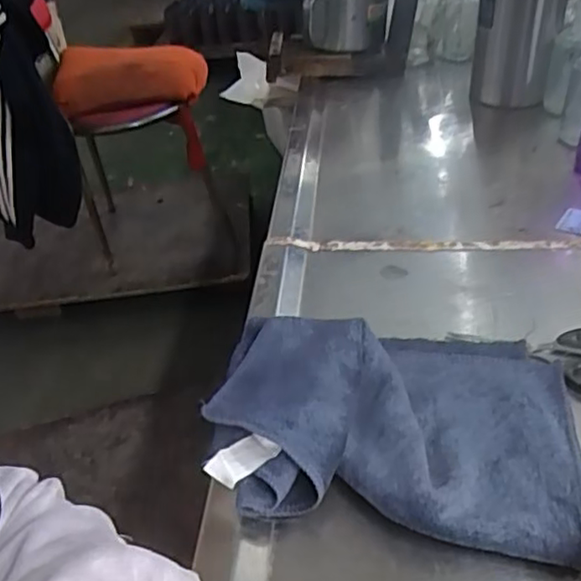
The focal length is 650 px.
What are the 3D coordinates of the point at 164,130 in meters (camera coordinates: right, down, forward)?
(-0.475, -0.605, 2.452)

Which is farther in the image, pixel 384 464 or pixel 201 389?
pixel 201 389

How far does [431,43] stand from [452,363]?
0.74m

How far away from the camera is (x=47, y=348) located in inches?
66.89

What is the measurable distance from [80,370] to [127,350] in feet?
0.47

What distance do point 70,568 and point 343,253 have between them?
0.44m

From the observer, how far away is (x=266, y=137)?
2.51m

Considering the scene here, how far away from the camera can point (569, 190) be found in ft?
2.31

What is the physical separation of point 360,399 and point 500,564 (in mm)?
129

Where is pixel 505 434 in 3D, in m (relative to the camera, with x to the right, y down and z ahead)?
(0.140, 0.094, 0.420)

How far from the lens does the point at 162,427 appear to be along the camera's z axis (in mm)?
1238

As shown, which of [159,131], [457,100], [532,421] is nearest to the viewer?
[532,421]

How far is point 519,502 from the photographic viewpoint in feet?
1.21

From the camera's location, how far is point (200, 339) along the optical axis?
163.1cm

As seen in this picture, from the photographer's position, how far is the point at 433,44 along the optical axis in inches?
41.94

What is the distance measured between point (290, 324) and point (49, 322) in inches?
53.05

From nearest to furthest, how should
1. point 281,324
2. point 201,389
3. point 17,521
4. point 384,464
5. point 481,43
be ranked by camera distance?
point 17,521
point 384,464
point 281,324
point 481,43
point 201,389

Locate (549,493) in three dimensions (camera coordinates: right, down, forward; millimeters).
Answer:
(151, 118, 374)

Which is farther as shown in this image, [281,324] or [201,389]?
[201,389]

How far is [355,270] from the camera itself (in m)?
0.62

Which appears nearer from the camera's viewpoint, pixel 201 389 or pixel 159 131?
pixel 201 389

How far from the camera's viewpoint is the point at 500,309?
55.1cm

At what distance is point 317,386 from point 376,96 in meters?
0.65
